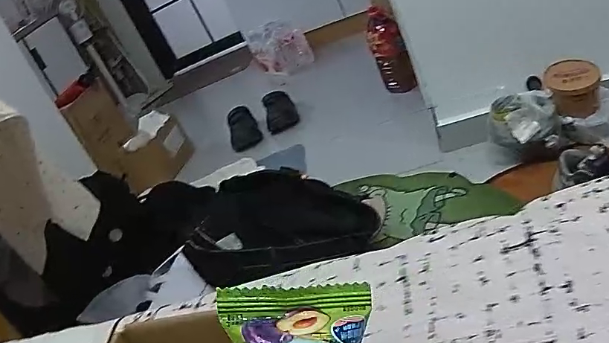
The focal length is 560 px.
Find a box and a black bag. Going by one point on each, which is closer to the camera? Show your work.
Box: pixel (94, 114), depth: about 183.1 cm
Black bag: pixel (288, 222), depth: about 112.8 cm
Comparison: 112.8 < 183.1
Closer: black bag
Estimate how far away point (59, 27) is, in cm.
250.4
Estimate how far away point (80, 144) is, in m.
1.725
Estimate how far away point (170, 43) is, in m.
3.018
